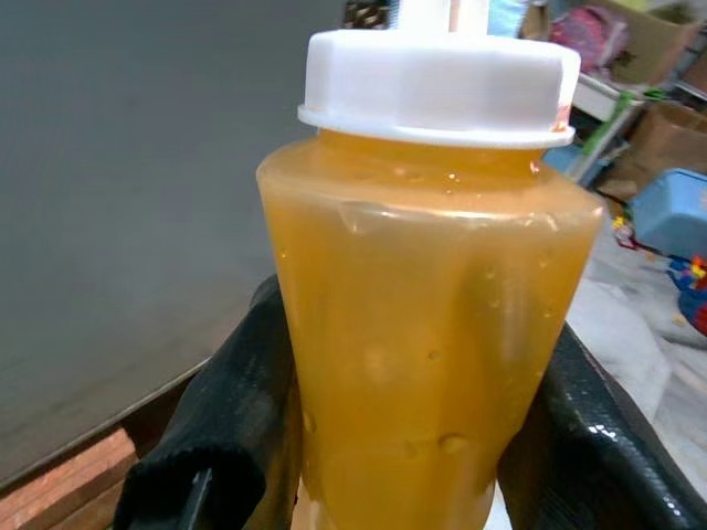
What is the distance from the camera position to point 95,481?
55.7 centimetres

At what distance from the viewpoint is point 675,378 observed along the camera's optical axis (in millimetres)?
1130

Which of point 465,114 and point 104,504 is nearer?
point 465,114

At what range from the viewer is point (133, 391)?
0.551 meters

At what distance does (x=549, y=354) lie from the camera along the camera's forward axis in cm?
6.1

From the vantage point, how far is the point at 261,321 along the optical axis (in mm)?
65

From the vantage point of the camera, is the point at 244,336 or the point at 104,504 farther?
the point at 104,504

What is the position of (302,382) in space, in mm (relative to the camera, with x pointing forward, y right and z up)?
(63, -7, -17)

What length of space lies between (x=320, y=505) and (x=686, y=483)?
5.2 cm

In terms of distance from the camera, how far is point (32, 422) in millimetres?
460

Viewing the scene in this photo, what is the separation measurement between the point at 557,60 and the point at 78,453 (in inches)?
26.46

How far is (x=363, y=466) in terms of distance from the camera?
6.6 centimetres

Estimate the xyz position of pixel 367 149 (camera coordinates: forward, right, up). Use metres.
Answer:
(0.061, 0.002, 0.015)

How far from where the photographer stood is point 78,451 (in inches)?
21.71

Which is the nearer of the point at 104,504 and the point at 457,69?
the point at 457,69

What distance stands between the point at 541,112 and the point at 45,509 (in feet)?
2.207

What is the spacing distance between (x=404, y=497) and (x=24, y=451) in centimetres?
57.6

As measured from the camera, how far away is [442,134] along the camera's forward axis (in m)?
0.056

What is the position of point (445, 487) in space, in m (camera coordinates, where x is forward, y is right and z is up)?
(0.066, 0.014, -0.034)

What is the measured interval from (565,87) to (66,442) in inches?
25.10
